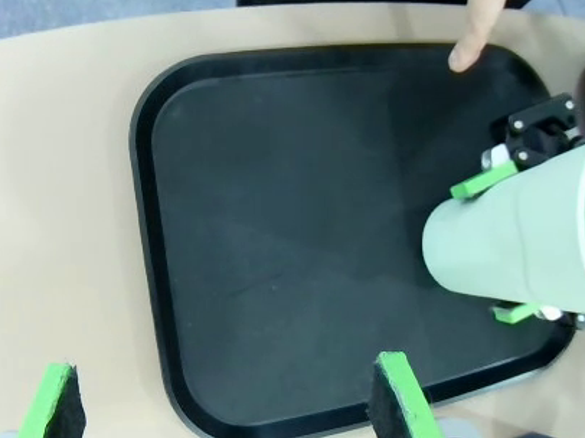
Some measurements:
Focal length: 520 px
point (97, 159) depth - 32.7 centimetres
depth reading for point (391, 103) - 37.9 centimetres
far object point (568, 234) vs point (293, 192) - Point (293, 192)
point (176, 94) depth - 33.9 centimetres
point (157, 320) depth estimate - 31.5 centimetres
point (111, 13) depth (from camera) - 117.8 centimetres
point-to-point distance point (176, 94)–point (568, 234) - 25.5 centimetres
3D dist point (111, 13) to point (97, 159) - 102.4 centimetres
